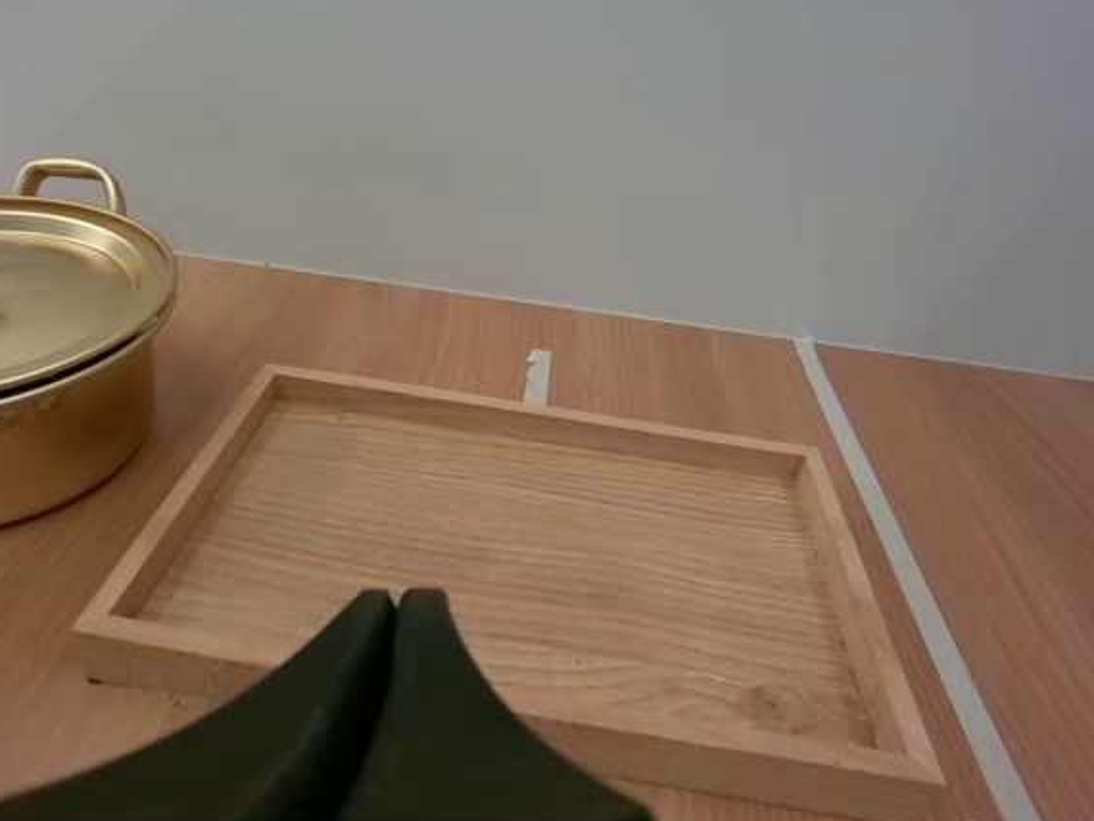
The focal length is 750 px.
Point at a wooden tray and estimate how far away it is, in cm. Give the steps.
Position in the image: (657, 584)
Opposite edges: (153, 516), (889, 642)
Span in the image = √((889 - 153)² + (642 - 516)²) = 747 px
Actual span ≈ 26.0 cm
Distance from the camera = focal length · actual span / span in the image = 750 · 26.0 / 747 = 26.1 cm
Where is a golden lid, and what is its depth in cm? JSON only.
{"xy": [60, 282], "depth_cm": 30.0}
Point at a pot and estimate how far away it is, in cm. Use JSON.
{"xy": [16, 307], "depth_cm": 27.7}
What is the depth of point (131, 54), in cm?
41.7
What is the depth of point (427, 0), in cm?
38.0
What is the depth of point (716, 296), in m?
0.46
